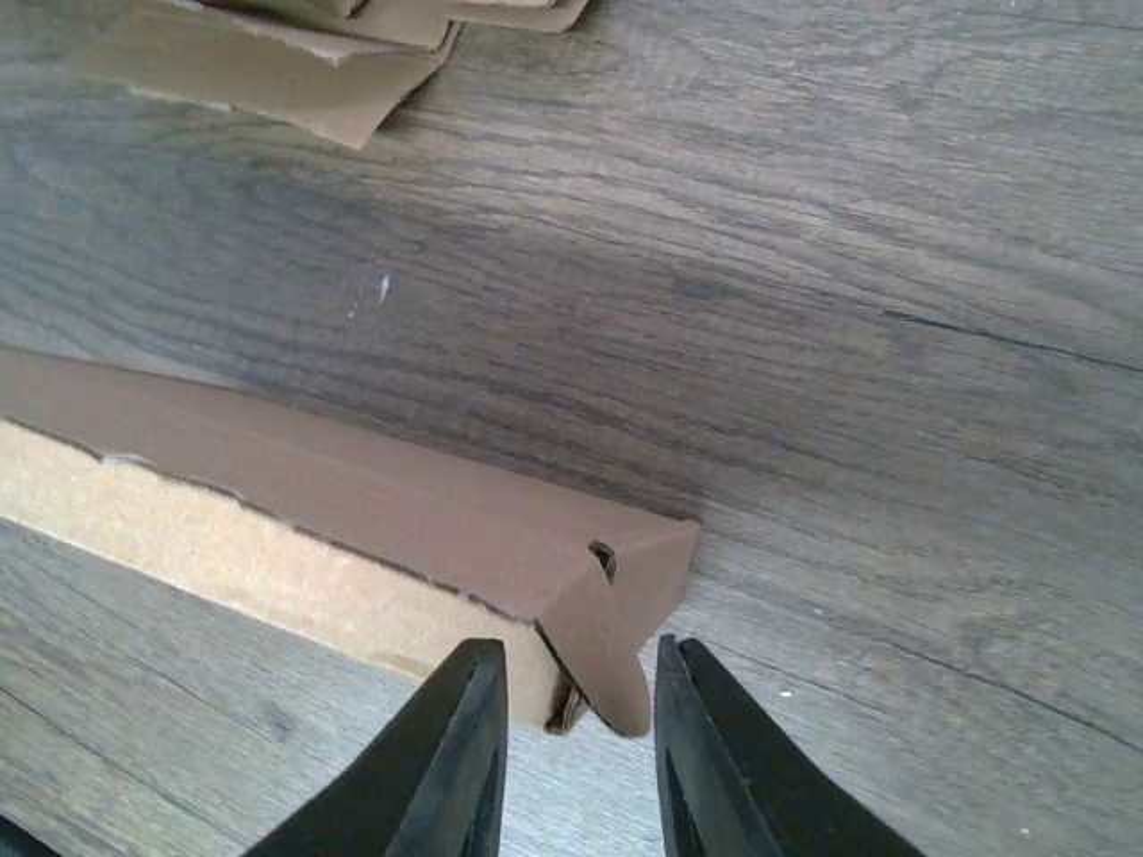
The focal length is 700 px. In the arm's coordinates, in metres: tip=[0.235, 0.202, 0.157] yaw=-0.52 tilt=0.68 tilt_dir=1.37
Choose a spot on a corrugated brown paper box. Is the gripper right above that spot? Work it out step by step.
Corrugated brown paper box: pixel (208, 45)
Going straight down, the gripper lands at: (591, 673)
Gap right in the picture ≈ -0.196 m
Gap up in the picture ≈ 0.240 m
Picture right, in the arm's axes = (cos(yaw), sin(yaw)) = (cos(-0.52), sin(-0.52)) = (0.868, -0.497)
Picture up, in the arm's axes = (-sin(yaw), cos(yaw)) = (0.497, 0.868)
Move = gap right × picture right + gap up × picture up = -0.196 × (0.868, -0.497) + 0.240 × (0.497, 0.868) = (-0.051, 0.306) m
Target = tip + move = (0.235, 0.202) + (-0.051, 0.306) = (0.184, 0.508) m
Distance to move = √((-0.051)² + 0.306²) = 0.310 m
Lined up (within 0.02 m)? 0.310 ≥ 0.02, so no
